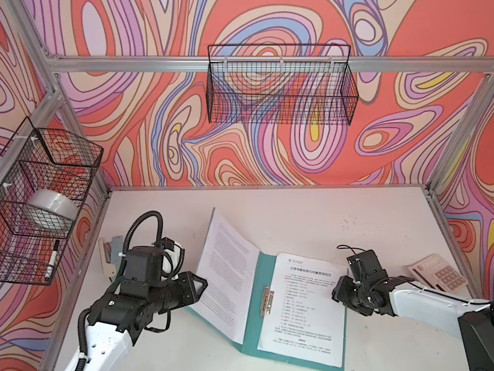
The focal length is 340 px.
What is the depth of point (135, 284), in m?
0.590
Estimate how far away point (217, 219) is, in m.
0.932
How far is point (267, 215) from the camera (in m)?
1.264
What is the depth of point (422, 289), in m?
0.625
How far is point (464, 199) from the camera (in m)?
1.108
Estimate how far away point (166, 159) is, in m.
1.188
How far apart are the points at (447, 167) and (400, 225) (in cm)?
28.6
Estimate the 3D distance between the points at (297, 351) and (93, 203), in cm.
86.0
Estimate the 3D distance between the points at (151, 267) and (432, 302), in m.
0.483
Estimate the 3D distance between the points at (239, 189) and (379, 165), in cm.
51.0
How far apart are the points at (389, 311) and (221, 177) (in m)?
0.770
